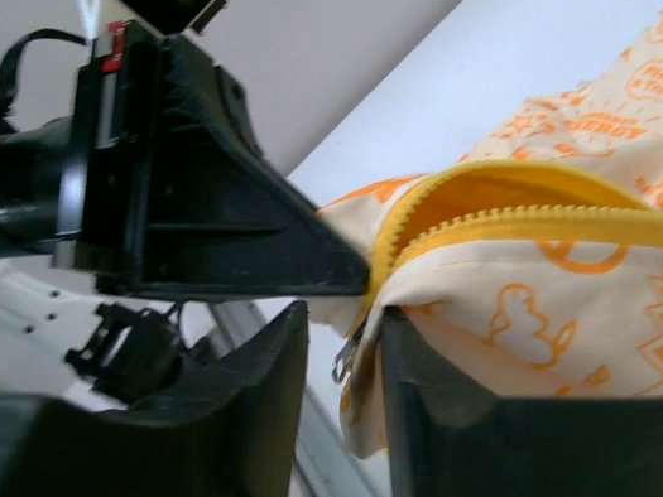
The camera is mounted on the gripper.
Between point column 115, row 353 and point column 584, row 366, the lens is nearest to point column 584, row 366.
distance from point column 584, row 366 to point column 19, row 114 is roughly 692 mm
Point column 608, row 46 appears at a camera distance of 503 mm.
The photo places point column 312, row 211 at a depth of 182 mm.
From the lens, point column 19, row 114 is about 626 mm away.
